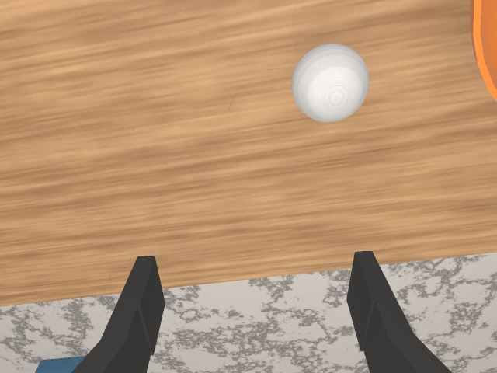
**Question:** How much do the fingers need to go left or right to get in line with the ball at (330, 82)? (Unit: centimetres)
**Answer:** Approximately 4.0 centimetres to the right.

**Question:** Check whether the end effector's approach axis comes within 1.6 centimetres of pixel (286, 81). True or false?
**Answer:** false

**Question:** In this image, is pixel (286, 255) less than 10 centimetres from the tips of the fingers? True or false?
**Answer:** false

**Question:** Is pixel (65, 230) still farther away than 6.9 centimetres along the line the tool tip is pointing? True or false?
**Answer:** true

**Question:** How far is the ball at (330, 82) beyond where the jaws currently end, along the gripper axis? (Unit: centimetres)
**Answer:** 10.3 centimetres more.

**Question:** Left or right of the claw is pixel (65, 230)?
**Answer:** Pixel (65, 230)? left.

